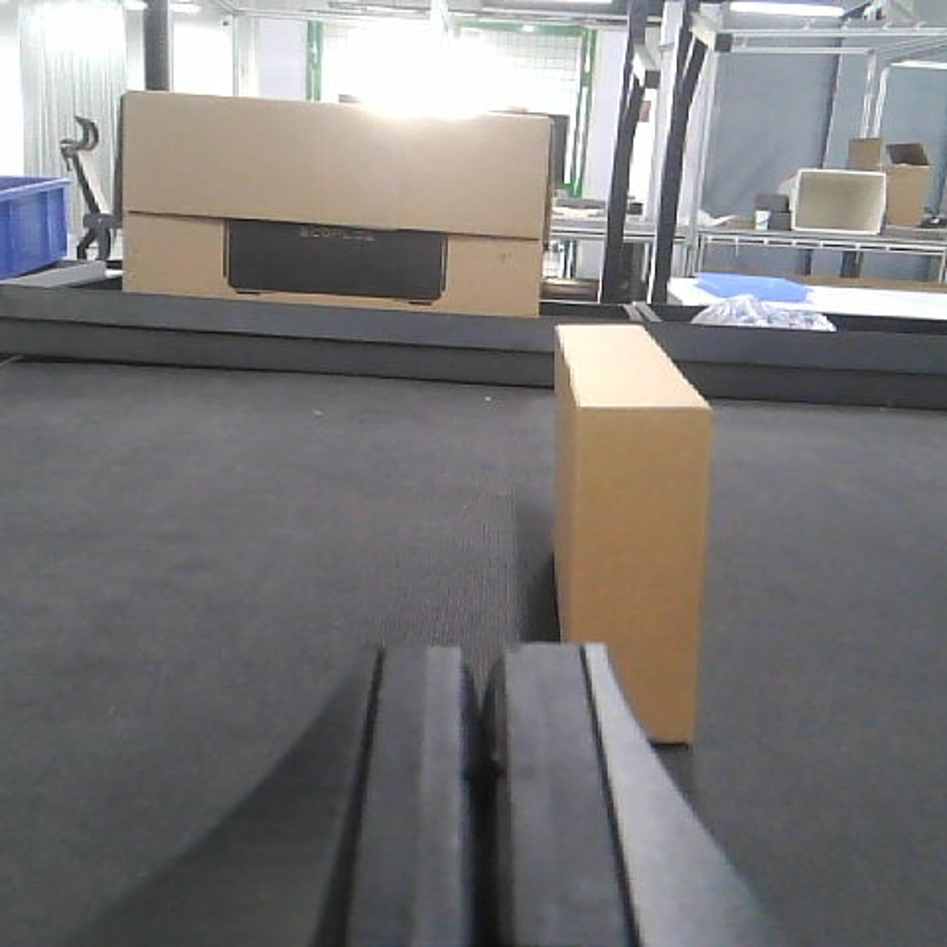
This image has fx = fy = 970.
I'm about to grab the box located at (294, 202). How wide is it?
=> 21.4 centimeters
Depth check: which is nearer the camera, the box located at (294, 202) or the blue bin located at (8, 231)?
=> The box
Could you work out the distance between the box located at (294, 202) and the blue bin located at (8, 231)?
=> 102.3 centimeters
